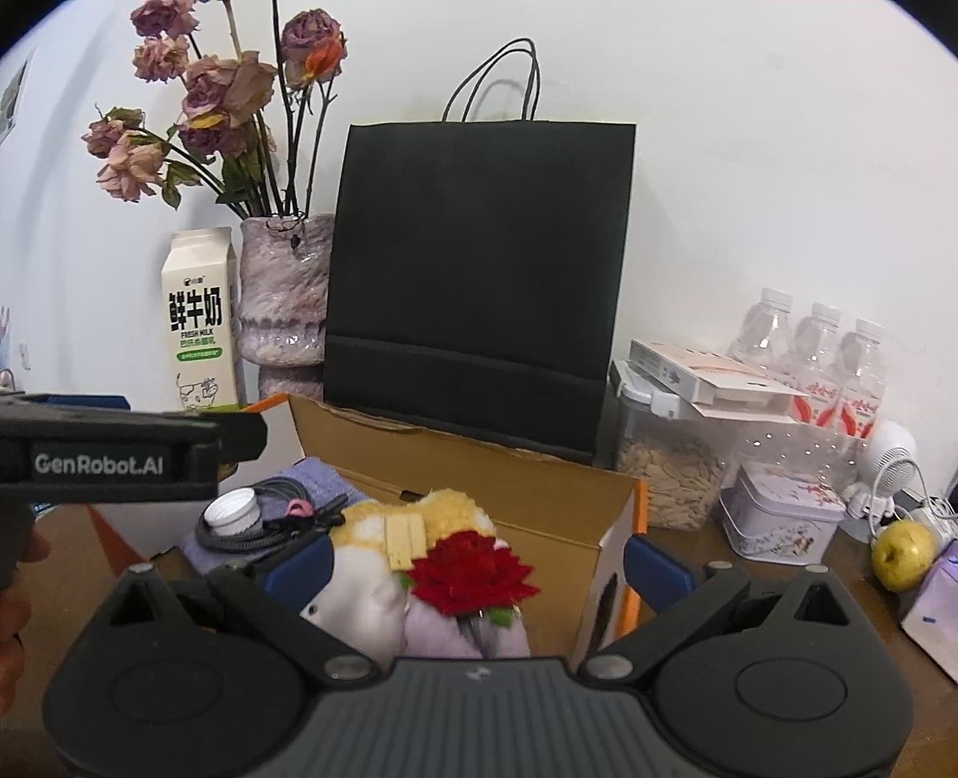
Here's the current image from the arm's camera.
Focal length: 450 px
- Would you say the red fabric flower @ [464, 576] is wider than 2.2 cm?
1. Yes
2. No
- 1
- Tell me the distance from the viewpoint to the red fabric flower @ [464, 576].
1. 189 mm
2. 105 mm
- 1
